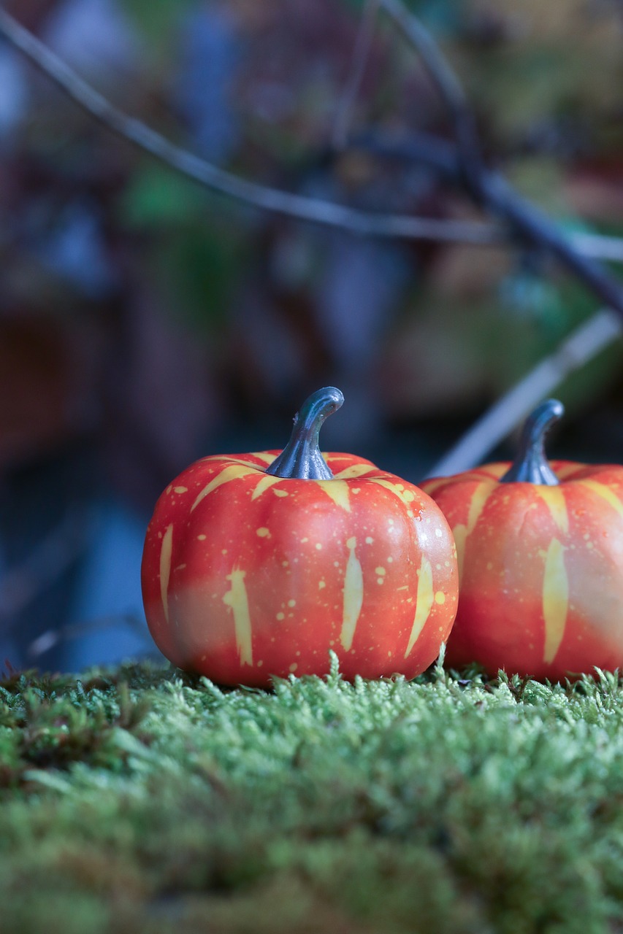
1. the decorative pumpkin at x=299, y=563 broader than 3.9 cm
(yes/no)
yes
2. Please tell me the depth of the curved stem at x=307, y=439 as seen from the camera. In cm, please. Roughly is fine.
35
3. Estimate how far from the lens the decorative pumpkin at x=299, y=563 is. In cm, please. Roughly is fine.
33
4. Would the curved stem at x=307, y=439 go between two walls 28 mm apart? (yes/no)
yes
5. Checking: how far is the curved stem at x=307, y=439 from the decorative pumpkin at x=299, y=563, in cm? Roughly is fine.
4
